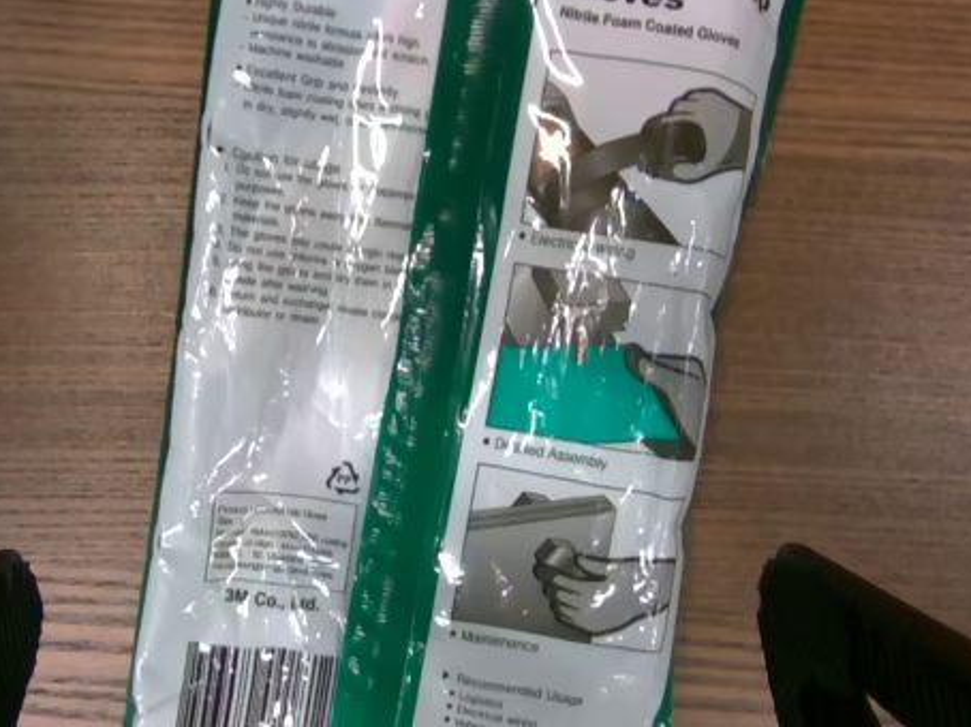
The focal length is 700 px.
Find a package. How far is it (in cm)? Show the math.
Pixel: (597, 150)
Opposite edges: (402, 313), (710, 364)
Span in the image = √((710 − 402)² + (364 − 313)²) = 312 px
Physical span ≈ 7.2 cm
Depth = focal length × physical span / span in the image = 700 × 7.2 / 312 = 16.2 cm
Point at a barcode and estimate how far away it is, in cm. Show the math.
Pixel: (251, 685)
Opposite edges: (182, 683), (332, 694)
Span in the image = √((332 − 182)² + (694 − 683)²) = 150 px
Physical span ≈ 3.6 cm
Depth = focal length × physical span / span in the image = 700 × 3.6 / 150 = 16.8 cm
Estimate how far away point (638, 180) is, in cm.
15.4
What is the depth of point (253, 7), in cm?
15.4
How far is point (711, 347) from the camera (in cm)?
16.1
